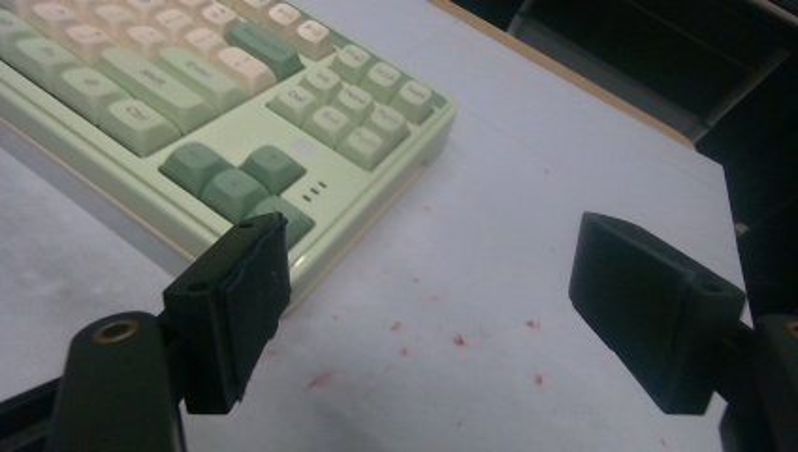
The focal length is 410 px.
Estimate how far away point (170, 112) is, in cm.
15.8
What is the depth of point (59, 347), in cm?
12.0
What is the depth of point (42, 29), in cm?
16.6
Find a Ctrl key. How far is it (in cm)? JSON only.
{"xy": [134, 125], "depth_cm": 14.6}
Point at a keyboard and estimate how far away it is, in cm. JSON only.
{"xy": [215, 108], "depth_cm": 16.9}
